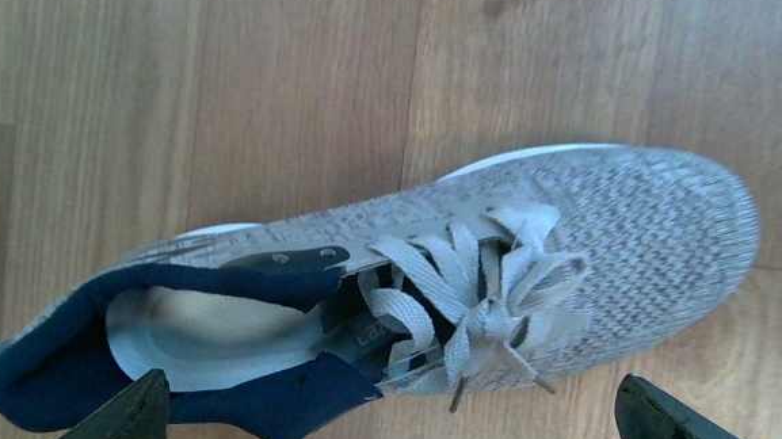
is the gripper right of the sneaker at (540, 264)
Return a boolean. false
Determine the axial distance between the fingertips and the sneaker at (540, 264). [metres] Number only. 0.059
